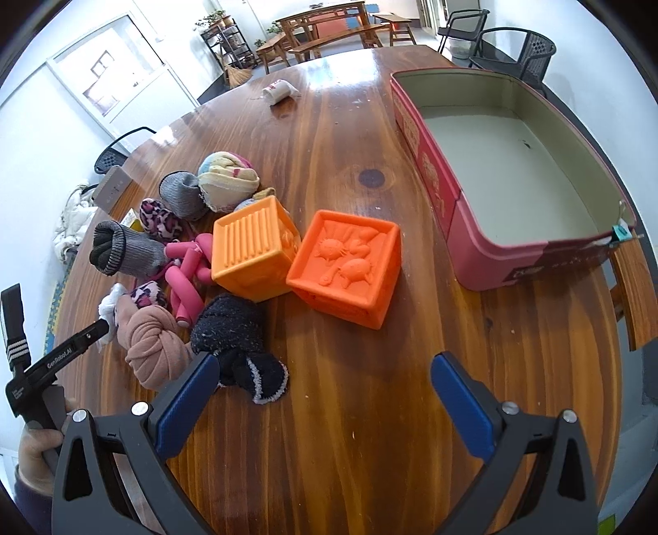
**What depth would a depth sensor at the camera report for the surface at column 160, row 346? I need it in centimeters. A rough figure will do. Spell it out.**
fifteen centimetres

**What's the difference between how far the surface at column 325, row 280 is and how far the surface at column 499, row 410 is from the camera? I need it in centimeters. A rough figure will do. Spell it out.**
eight centimetres

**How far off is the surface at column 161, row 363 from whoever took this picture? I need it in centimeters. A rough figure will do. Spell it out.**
fourteen centimetres

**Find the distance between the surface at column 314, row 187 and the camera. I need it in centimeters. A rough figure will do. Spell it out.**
twenty-four centimetres

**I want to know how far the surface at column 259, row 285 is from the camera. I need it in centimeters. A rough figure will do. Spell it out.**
eighteen centimetres

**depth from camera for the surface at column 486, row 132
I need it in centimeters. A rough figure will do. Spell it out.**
twenty centimetres

